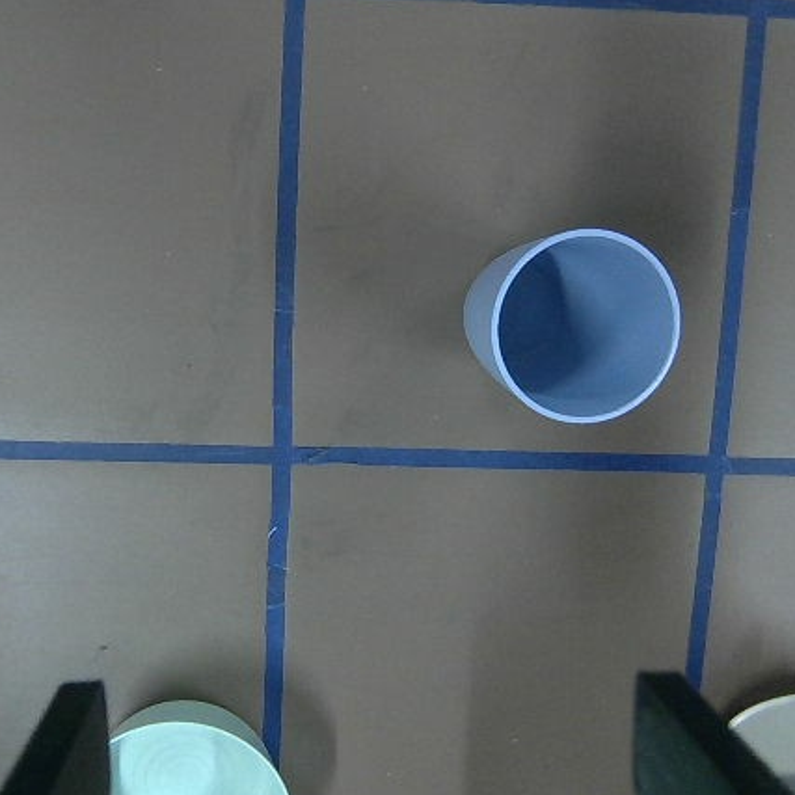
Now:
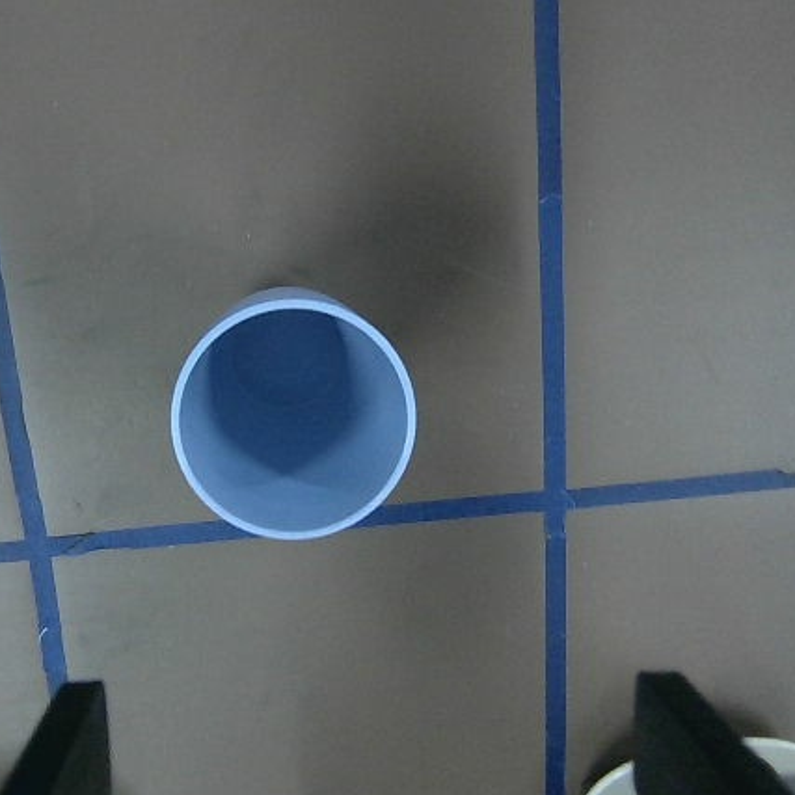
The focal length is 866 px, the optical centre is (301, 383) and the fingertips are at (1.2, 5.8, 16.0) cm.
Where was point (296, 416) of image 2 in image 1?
[517, 363]
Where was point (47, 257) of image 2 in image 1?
[334, 210]
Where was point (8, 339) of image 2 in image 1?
[290, 274]
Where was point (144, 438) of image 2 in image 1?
[385, 370]
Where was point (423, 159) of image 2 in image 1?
[644, 166]
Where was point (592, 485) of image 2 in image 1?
[748, 455]
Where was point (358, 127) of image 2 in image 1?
[597, 135]
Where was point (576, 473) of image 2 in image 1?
[736, 444]
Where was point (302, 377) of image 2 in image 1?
[527, 331]
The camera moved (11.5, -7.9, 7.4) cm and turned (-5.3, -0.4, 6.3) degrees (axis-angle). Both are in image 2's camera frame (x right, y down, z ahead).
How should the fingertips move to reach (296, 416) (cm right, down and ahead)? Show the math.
In image 1: (517, 363)
Lens distortion: small
With the camera's turn undone = (517, 363) rotated by (5.3, 0.4, -6.3) degrees = (517, 258)
Disparity in x = 517 - 296 = 221 px
Pixels from centre = 517 - 301 = 216 px
Depth = (focal length × move right - pixels from centre × move ahead) / disparity = (866 × 11.5 - 216 × 7.4) / 221 = (9959 - 1598.4) / 221 = 8360.6 / 221 = 37.8 cm
Right of the camera = (x - centre x) × depth / focal length = (296 - 301) × 37.8 / 866 = -0.2 cm
Down from the camera = (y - centre y) × depth / focal length = (416 - 383) × 37.8 / 866 = 1.4 cm
From the fingertips = (right, down, depth) - fingertips = (-0.2, 1.4, 37.8) - (1.2, 5.8, 16.0) = (-1.4, -4.4, 21.8) cm
If I closed now, would that point be between the fingertips? no
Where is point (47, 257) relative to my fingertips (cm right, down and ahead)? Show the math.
In image 1: (334, 210)
Lens distortion: small
With the camera's turn undone = (334, 210) rotated by (5.3, 0.4, -6.3) degrees = (317, 122)
Disparity in x = 317 - 47 = 270 px
Pixels from centre = 317 - 301 = 16 px
Depth = (focal length × move right - pixels from centre × move ahead) / disparity = (866 × 11.5 - 16 × 7.4) / 270 = (9959 - 118.4) / 270 = 9840.6 / 270 = 36.4 cm
Right of the camera = (x - centre x) × depth / focal length = (47 - 301) × 36.4 / 866 = -10.7 cm
Down from the camera = (y - centre y) × depth / focal length = (257 - 383) × 36.4 / 866 = -5.3 cm
From the fingertips = (right, down, depth) - fingertips = (-10.7, -5.3, 36.4) - (1.2, 5.8, 16.0) = (-11.9, -11.1, 20.4) cm
If I closed now, would that point be between the fingertips? no
